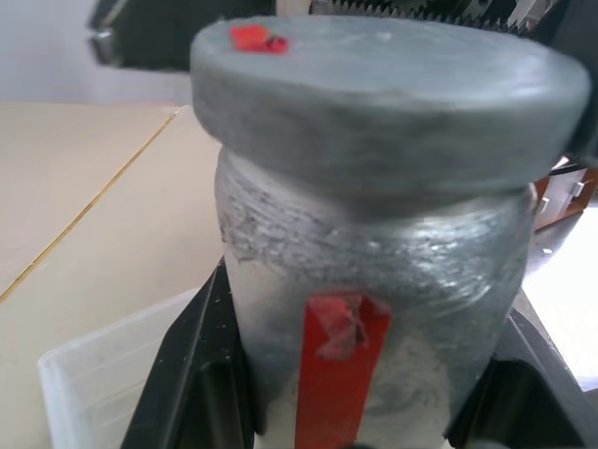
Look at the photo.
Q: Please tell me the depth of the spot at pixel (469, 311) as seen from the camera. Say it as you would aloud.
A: Fifty-five millimetres
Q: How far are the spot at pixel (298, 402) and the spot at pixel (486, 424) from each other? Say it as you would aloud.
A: Thirty-three millimetres
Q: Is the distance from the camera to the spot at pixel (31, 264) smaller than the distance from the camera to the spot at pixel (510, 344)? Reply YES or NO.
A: NO
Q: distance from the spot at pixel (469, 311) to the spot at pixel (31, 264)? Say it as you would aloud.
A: Three hundred forty-six millimetres
